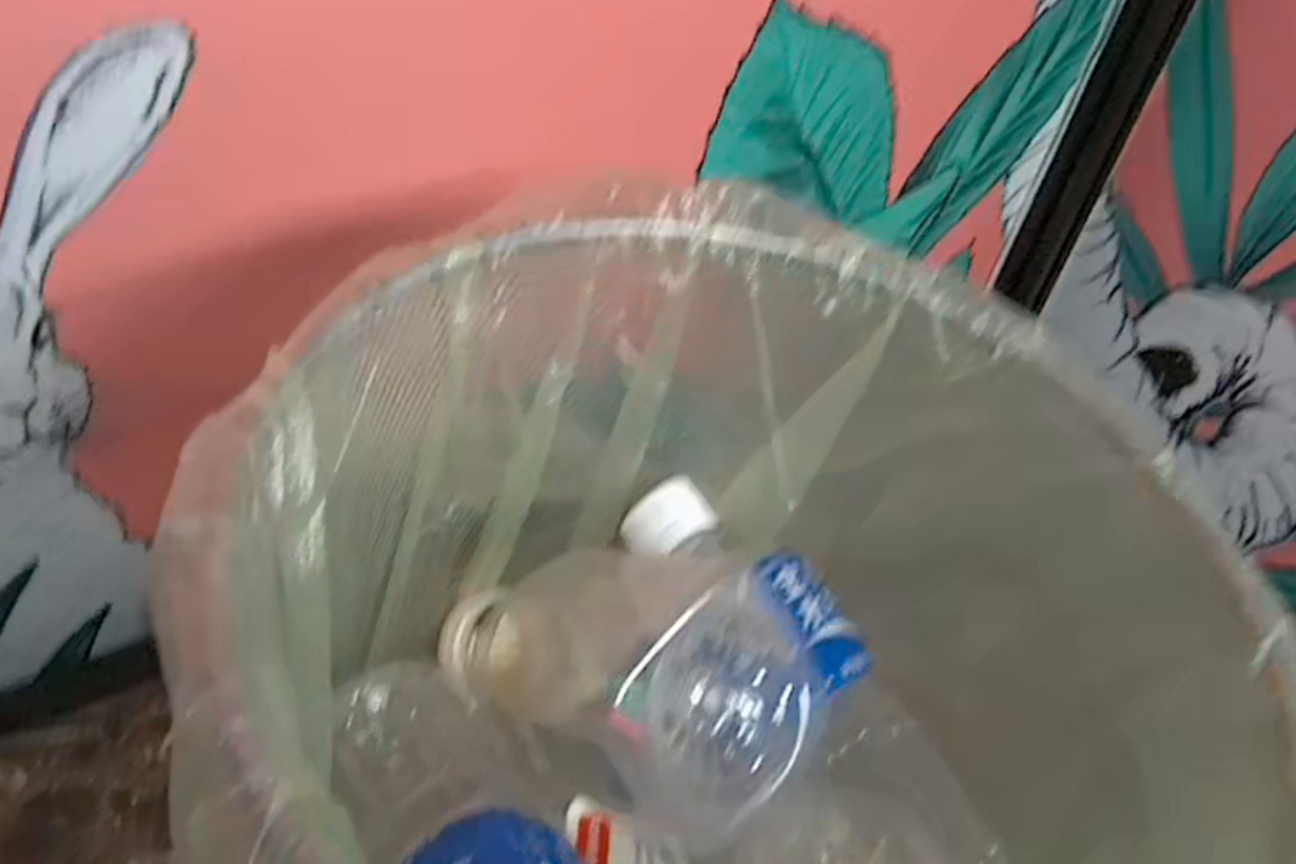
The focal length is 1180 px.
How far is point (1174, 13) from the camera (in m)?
0.721
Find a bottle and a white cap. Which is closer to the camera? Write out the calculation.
Bottle: pixel (685, 652), depth ≈ 37.1 cm
White cap: pixel (673, 521), depth ≈ 41.0 cm
Depths: 37.1 < 41.0
Closer: bottle
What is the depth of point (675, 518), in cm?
41.0
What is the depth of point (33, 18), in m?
0.395
